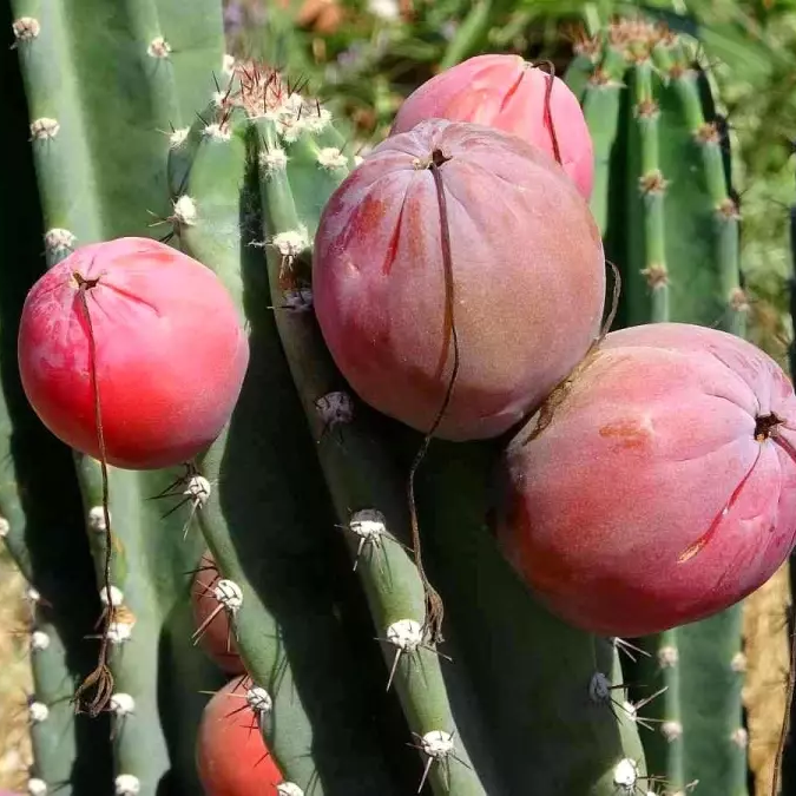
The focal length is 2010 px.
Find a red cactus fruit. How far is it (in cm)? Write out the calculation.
Pixel: (659, 481)
Endpoints: (537, 592), (781, 372)
Span in the image = √((781 - 537)² + (592 - 372)²) = 329 px
Real span ≈ 6.0 cm
Depth = focal length · real span / span in the image = 2010 · 6.0 / 329 = 36.7 cm
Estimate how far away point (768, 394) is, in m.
0.373
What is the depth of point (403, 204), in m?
0.354
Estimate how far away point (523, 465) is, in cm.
37.4
